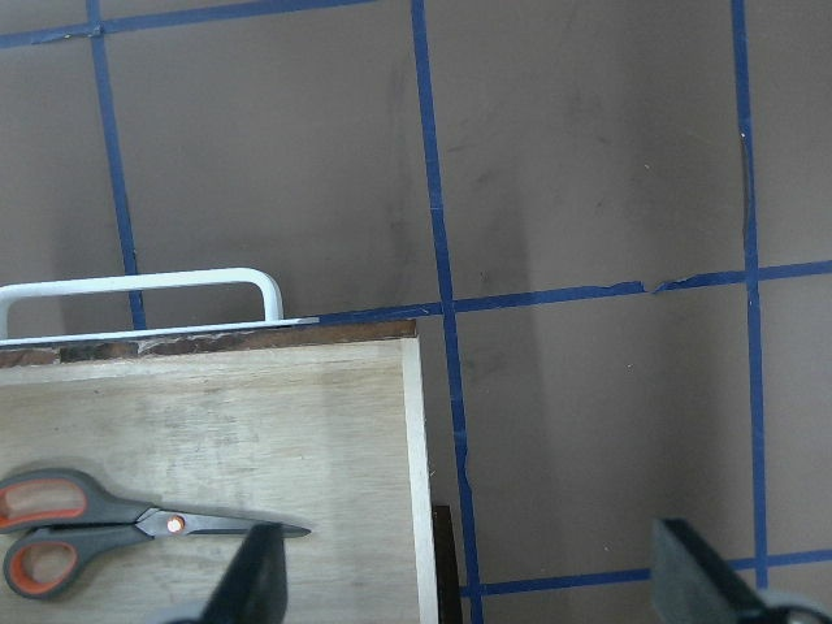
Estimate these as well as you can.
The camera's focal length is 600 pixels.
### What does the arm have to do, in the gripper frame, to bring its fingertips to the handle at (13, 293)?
Move 23.7 centimetres left, 5.3 centimetres up and 17.8 centimetres forward.

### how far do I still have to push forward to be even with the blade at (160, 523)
Estimated 19.1 centimetres.

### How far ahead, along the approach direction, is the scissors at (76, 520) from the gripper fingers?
That'd be 18.9 centimetres.

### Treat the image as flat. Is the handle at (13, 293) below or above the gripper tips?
The handle at (13, 293) appears above the gripper tips in the image.

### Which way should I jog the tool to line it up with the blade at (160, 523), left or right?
Easy: left.

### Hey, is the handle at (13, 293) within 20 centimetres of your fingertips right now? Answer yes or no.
no

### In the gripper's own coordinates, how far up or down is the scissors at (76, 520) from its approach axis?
Go 8.3 centimetres down.

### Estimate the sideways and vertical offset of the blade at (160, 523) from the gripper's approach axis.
The alignment correction needed for the blade at (160, 523) in the tool frame is 16.6 centimetres left and 8.5 centimetres down.

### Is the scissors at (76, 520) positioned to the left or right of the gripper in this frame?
Pretty sure it's left.

